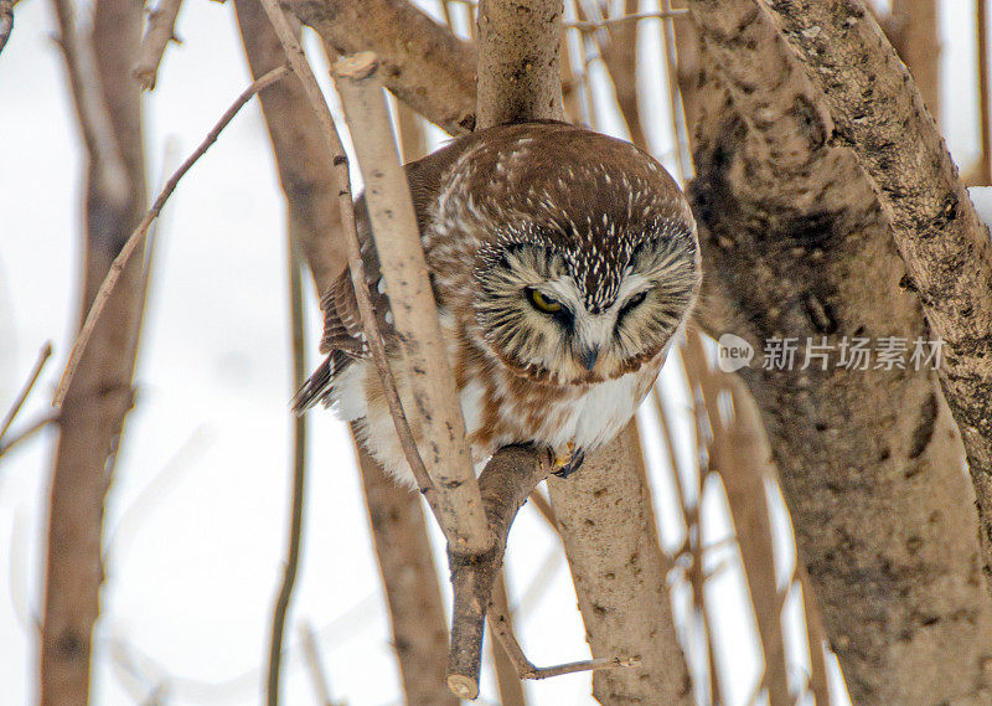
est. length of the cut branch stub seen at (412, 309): 12.8 cm
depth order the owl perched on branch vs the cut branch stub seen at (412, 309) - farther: the owl perched on branch
